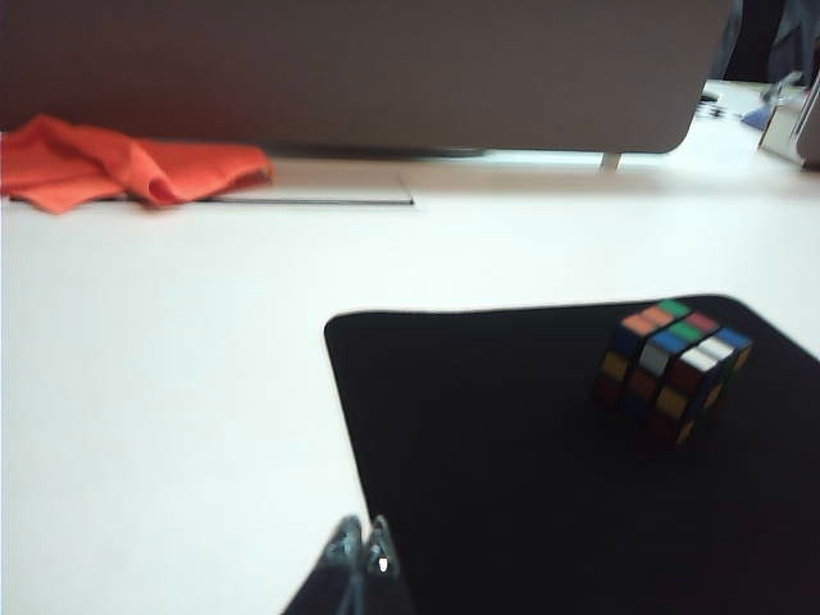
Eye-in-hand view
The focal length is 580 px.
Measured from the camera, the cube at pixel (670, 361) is 32.5 centimeters away.
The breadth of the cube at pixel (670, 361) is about 7.7 centimeters.
